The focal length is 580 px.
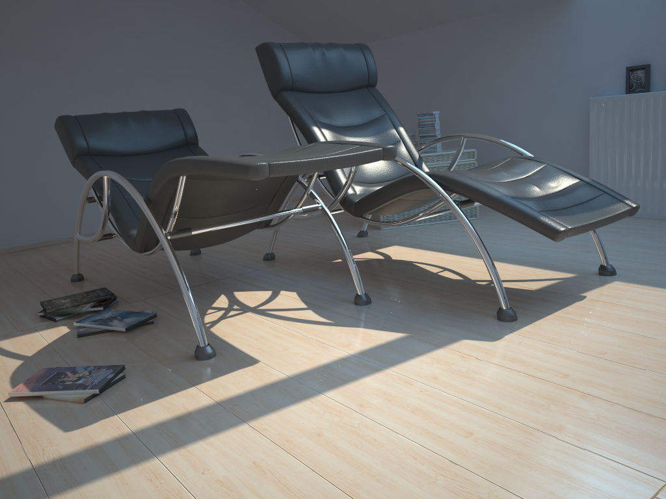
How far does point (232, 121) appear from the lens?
563cm

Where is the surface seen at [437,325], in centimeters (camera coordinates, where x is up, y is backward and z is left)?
(-29, -220, -40)

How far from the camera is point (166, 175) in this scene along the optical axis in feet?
6.97

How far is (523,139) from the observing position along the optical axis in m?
4.49

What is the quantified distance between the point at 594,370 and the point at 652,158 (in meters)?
2.48

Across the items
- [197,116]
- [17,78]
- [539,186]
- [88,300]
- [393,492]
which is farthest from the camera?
[197,116]

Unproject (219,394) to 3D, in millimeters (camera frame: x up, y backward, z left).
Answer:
(-449, -1789, 352)

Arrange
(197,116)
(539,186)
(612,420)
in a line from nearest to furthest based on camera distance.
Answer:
(612,420)
(539,186)
(197,116)

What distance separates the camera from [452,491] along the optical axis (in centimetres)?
123

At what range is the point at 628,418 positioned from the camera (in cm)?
145

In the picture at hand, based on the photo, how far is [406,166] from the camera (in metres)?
2.45

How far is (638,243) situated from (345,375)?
2135mm

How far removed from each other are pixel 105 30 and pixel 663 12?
4.15 m

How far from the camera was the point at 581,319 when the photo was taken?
2129mm

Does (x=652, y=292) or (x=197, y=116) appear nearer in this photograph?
(x=652, y=292)

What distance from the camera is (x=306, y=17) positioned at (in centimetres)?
547

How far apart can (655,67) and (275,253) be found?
2.68m

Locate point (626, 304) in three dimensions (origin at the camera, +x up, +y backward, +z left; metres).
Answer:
(-0.21, -2.25, -1.14)

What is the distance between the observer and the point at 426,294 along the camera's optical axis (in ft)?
8.52

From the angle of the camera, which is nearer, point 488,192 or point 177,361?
point 177,361

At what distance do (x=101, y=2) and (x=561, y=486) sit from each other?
16.4ft

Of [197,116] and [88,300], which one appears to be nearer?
[88,300]

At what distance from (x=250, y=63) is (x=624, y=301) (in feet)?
14.5
